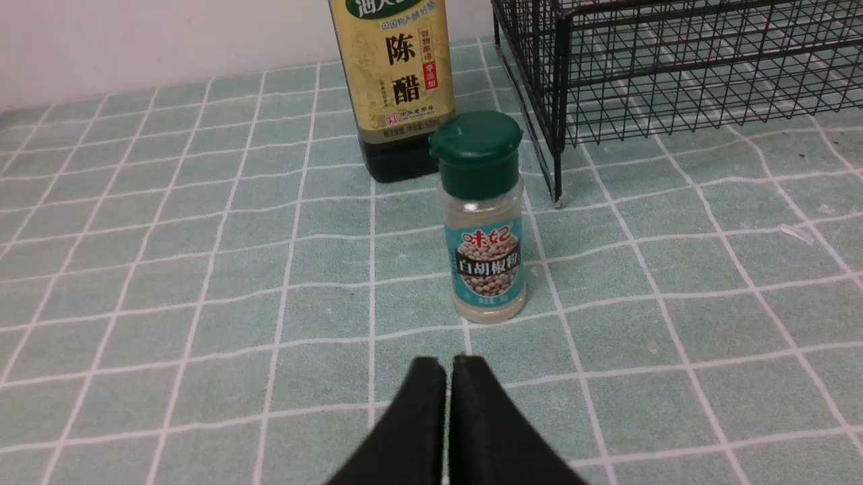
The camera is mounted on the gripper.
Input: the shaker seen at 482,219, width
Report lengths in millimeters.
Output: 34mm
